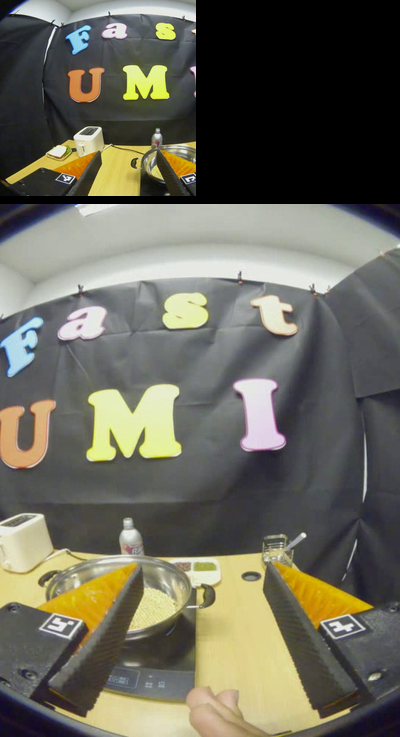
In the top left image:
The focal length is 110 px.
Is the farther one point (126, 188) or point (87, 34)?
point (87, 34)

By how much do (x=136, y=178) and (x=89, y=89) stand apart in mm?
779

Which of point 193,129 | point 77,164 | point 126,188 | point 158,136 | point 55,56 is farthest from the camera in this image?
point 55,56

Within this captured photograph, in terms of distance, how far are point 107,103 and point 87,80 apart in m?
0.283

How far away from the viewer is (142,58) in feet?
2.650

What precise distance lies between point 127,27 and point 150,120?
1.035 metres

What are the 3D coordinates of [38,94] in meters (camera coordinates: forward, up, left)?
(0.920, 0.047, 0.559)

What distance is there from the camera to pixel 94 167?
10.8cm

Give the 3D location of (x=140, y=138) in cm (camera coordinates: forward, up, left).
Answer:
(76.8, -37.1, -32.5)

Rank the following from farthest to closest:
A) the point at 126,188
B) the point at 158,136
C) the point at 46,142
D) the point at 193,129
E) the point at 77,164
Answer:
the point at 46,142
the point at 193,129
the point at 158,136
the point at 126,188
the point at 77,164

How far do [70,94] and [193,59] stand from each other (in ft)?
3.800

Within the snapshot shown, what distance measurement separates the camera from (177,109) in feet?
2.267

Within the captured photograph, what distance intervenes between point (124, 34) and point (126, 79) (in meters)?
0.528

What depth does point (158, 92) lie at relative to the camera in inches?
29.96

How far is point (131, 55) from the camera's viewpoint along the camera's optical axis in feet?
2.755

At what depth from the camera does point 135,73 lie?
81.7 centimetres

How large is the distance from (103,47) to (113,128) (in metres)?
0.808

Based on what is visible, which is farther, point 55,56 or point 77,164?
point 55,56

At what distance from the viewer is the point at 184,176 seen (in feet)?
0.143

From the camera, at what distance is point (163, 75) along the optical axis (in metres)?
0.750

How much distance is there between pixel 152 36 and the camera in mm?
787

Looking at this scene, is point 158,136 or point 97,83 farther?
point 97,83

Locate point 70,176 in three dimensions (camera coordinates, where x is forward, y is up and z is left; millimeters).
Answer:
(71, -73, 31)
